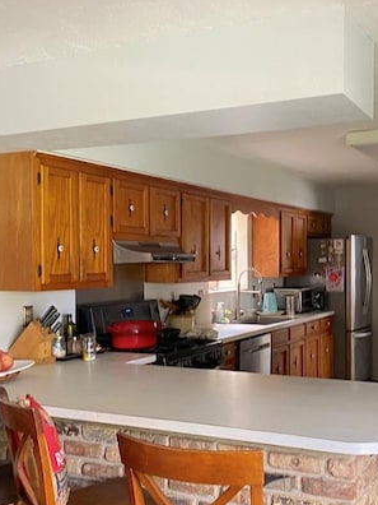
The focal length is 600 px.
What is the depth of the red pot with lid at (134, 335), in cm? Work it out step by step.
Edges: (108, 331), (159, 331)
Physical span ≈ 31.6 cm
Span in the image = 159 - 108 = 51 px
Distance from the camera = focal length · physical span / span in the image = 600 · 31.6 / 51 = 371.8 cm
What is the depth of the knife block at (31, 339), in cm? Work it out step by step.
Edges: (8, 350), (52, 350)
Physical span ≈ 24.0 cm
Span in the image = 52 - 8 = 44 px
Distance from the camera = focal length · physical span / span in the image = 600 · 24.0 / 44 = 327.3 cm
